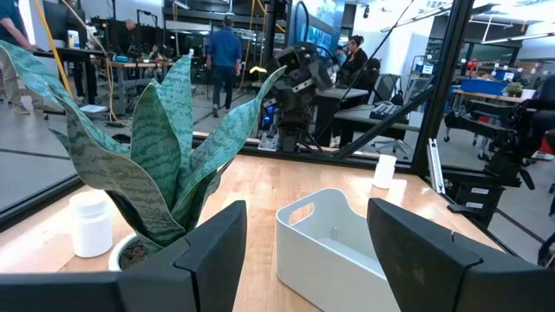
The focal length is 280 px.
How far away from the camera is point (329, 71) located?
58.6cm

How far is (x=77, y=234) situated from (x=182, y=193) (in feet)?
0.683

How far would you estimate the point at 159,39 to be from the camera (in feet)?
14.373

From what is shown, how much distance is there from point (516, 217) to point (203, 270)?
321.0cm

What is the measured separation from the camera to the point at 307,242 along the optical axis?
0.301 meters

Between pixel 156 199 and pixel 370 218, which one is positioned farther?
pixel 156 199

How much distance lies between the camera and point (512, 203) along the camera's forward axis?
2729mm

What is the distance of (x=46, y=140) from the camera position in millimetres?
3141

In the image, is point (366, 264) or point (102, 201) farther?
point (366, 264)

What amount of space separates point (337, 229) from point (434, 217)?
242 mm

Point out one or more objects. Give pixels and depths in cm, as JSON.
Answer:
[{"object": "plant pot", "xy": [130, 251], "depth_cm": 25.3}, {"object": "basket", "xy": [334, 238], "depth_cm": 42.4}]

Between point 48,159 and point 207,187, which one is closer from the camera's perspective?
point 207,187

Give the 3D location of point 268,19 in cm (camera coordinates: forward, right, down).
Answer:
(133.7, -5.4, -66.7)

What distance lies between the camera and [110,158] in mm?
160

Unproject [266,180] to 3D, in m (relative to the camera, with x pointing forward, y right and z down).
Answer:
(0.627, -0.029, 0.048)

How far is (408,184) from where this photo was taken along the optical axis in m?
0.706

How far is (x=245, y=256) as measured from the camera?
1.233ft

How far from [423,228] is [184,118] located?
0.704 feet
